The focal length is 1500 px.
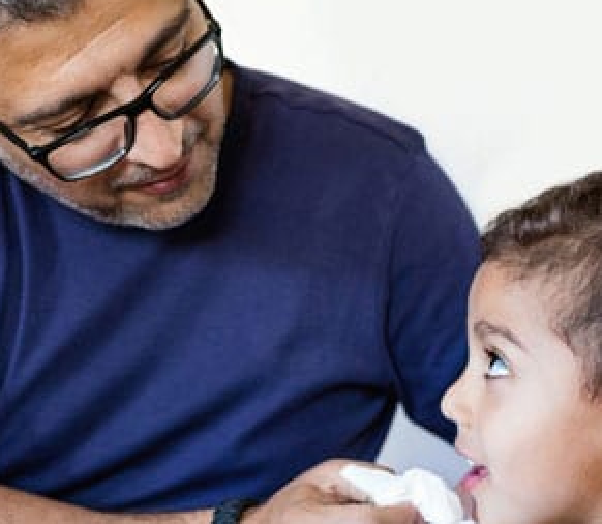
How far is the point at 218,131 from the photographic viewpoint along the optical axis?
1.52 metres

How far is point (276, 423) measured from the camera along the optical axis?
1608 millimetres

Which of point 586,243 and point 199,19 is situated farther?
point 199,19

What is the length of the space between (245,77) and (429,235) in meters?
0.29

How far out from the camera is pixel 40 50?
1.34m

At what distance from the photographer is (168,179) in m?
1.46

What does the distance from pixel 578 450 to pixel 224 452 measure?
0.51 metres

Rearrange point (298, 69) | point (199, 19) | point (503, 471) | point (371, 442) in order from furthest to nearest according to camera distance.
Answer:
point (298, 69)
point (371, 442)
point (199, 19)
point (503, 471)

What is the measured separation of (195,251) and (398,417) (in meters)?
0.63

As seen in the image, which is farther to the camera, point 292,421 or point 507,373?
point 292,421

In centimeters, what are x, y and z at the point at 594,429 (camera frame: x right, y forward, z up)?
(23, 118, -13)

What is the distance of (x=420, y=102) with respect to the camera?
2.01 meters

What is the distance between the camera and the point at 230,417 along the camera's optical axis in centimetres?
160

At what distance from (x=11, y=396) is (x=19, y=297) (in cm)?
11

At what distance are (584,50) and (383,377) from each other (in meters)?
0.44

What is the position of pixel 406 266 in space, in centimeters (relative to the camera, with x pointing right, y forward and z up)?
(11, 164, -1)

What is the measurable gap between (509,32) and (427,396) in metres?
0.48

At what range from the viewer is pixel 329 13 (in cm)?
218

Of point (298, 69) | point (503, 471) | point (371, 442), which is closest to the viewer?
point (503, 471)

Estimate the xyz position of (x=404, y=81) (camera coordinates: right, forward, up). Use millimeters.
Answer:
(137, 2039, 239)

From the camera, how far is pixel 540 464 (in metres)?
1.19

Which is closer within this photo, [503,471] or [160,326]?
[503,471]

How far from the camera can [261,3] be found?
2.33m
